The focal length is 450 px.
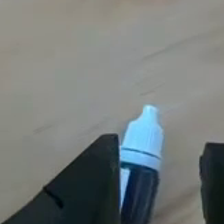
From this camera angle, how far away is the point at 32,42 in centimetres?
19.0

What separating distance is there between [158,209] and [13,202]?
5.9cm

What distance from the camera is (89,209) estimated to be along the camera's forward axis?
0.070m

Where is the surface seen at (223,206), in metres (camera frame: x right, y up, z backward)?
(0.022, -0.019, -0.090)

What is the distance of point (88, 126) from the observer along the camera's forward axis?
187 millimetres

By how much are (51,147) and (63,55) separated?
0.040m

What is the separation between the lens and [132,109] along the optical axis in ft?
0.628

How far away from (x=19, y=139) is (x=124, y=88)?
4.9 centimetres

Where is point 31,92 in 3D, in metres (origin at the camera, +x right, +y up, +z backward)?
(-0.034, 0.008, -0.186)

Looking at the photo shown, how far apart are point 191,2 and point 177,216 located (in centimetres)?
9.7

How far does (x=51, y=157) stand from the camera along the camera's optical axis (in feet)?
0.599

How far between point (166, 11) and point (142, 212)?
0.091 metres

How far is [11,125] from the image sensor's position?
18.2 centimetres

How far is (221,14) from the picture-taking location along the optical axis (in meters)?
0.207

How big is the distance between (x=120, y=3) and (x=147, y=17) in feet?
0.046

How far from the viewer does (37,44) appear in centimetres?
19.0

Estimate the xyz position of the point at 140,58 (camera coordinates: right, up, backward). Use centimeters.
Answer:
(1.3, 2.4, -19.6)

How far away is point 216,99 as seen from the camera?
199 mm
